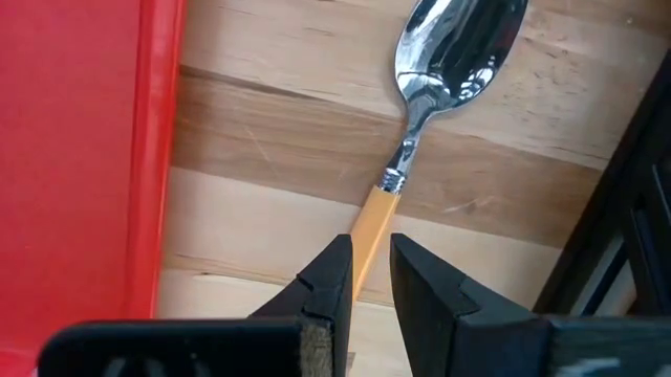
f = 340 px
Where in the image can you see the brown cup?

No brown cup visible

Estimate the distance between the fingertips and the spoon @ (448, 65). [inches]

3.2 inches

